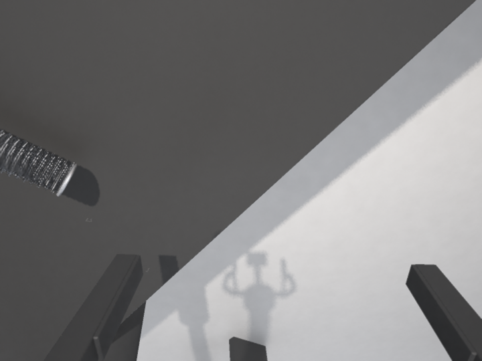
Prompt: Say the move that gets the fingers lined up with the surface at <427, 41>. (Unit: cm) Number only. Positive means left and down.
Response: -5.8, -8.3

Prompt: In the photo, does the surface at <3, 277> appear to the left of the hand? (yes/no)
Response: yes

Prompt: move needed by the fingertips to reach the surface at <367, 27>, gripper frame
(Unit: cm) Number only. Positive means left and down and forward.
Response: -3.3, -8.9, +3.0

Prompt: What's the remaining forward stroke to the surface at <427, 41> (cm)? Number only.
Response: 3.5

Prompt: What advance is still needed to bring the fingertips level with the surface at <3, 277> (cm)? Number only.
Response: 4.2

